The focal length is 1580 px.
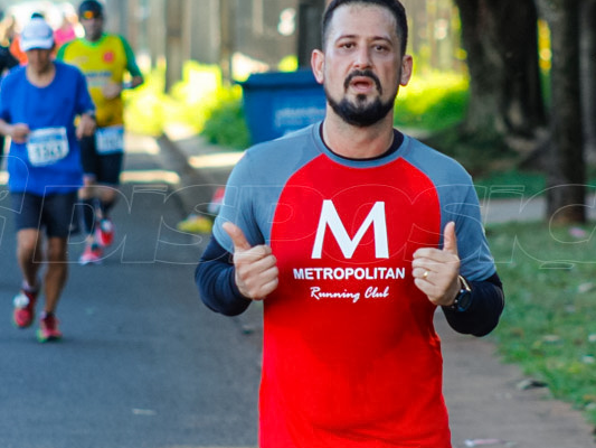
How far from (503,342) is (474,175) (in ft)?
34.0

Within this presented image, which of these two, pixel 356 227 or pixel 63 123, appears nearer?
pixel 356 227

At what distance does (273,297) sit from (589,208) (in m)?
13.5

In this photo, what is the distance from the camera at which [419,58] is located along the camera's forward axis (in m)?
37.1

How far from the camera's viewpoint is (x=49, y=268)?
9443mm

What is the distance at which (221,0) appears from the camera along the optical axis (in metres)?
31.9

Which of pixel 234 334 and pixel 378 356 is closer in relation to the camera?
pixel 378 356

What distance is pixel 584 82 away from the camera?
2051cm

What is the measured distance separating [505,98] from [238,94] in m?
9.04

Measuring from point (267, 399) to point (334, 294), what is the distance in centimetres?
32

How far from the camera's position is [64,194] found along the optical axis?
31.4ft

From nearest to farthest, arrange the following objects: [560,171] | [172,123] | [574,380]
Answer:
[574,380] → [560,171] → [172,123]

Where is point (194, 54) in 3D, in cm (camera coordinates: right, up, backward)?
(-389, 633, -5881)

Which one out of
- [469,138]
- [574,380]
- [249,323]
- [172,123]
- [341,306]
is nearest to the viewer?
[341,306]

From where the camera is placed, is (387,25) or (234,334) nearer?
(387,25)

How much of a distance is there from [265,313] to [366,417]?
36 cm

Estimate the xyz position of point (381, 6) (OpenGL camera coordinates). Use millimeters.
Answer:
(202, 525, -3792)

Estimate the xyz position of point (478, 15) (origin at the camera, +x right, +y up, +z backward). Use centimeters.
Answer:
(248, 288, -2165)

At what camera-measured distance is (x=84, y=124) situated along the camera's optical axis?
9663 mm

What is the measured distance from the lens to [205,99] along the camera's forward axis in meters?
31.3

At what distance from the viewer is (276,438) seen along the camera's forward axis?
3.81m

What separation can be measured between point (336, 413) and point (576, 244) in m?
10.3

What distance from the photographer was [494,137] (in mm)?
21638
